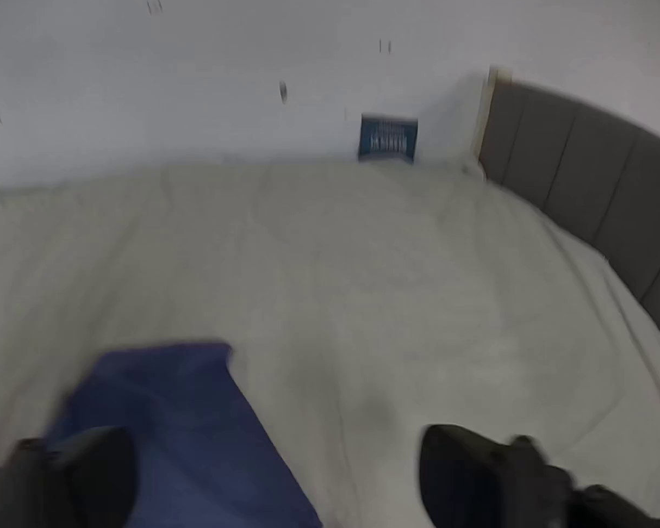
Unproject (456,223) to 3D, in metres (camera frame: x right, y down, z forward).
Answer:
(0.221, -0.072, 0.514)

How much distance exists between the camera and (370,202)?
559 millimetres

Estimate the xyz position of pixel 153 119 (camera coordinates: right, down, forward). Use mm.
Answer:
(-474, -418, 710)

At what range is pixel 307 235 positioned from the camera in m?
0.440

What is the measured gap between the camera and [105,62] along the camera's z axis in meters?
0.576

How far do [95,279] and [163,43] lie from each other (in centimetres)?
68.2

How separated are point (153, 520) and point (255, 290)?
0.813 feet

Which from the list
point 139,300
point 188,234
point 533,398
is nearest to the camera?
point 533,398

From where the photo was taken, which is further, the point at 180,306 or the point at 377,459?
the point at 180,306

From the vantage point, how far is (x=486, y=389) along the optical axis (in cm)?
25.3

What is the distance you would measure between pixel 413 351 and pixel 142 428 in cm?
24.6

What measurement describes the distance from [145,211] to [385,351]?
463 millimetres

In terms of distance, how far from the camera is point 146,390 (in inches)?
8.01

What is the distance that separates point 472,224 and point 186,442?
52.6 centimetres

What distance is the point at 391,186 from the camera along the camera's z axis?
25.45 inches

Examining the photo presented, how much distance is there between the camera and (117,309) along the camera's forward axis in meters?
0.282

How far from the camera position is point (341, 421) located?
223 mm

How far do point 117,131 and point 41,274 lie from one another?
23.38 inches

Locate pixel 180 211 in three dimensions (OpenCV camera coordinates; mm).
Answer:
(-253, -94, 482)

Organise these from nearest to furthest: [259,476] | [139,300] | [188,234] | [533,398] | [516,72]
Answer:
[259,476] < [533,398] < [139,300] < [188,234] < [516,72]

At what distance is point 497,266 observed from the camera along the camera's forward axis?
0.412 m

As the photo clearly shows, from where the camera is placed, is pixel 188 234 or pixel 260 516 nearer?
pixel 260 516

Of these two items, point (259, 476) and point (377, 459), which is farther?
point (377, 459)
